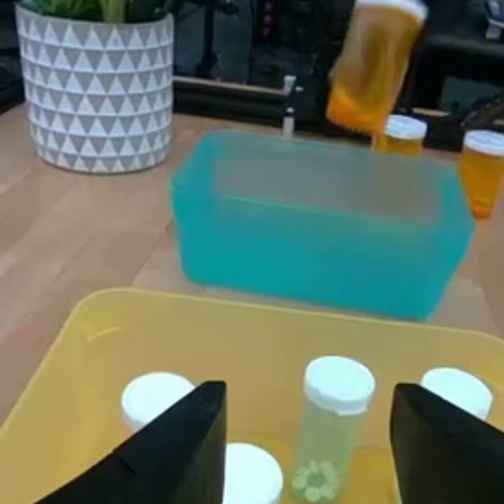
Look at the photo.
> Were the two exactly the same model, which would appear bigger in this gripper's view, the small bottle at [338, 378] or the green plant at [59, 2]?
The small bottle.
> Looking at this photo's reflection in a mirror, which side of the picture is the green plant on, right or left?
Right.
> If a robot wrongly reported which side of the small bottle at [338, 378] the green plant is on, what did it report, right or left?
Right.
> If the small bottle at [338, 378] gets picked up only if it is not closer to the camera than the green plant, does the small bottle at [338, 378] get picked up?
No.
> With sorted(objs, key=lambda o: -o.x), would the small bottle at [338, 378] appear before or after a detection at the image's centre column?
Before.
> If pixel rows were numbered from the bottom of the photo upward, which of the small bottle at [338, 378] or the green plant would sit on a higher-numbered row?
The green plant.
